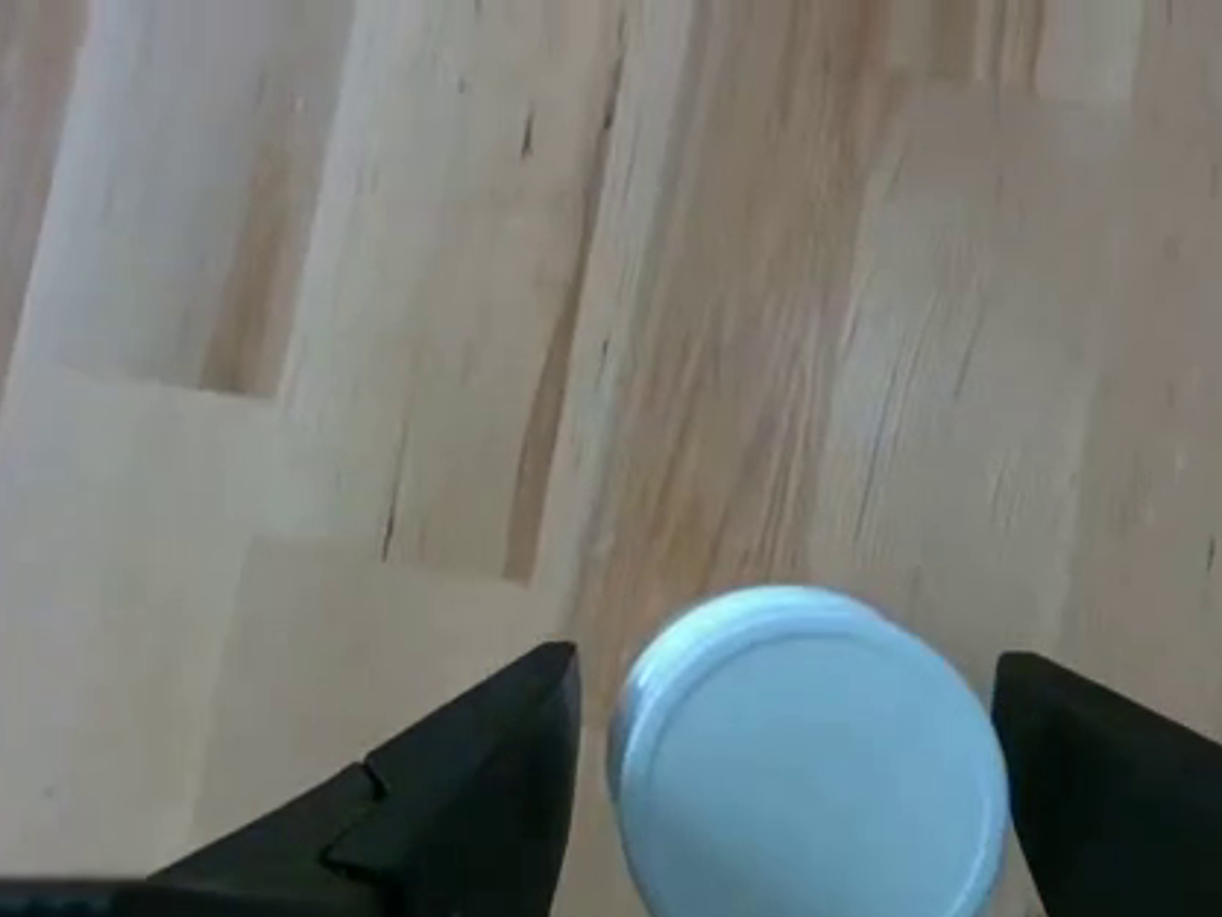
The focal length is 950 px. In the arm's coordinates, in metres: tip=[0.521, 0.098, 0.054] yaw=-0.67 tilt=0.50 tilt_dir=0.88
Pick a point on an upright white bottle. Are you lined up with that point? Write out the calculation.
Upright white bottle: pixel (816, 789)
Spot straight below the gripper: (803, 702)
Offset right in the image ≈ -0.002 m
Offset up in the image ≈ -0.008 m
Image right, in the arm's axes = (cos(yaw), sin(yaw)) = (cos(-0.67), sin(-0.67)) = (0.784, -0.621)
Image up, in the arm's axes = (-sin(yaw), cos(yaw)) = (0.621, 0.784)
Move = offset right × image right + offset up × image up = -0.002 × (0.784, -0.621) + (-0.008) × (0.621, 0.784) = (-0.007, -0.005) m
Goal = tip + move = (0.521, 0.098) + (-0.007, -0.005) = (0.514, 0.093) m
Distance to move = √((-0.007)² + (-0.005)²) = 0.009 m
Lined up (within 0.02 m)? 0.009 < 0.02, so yes
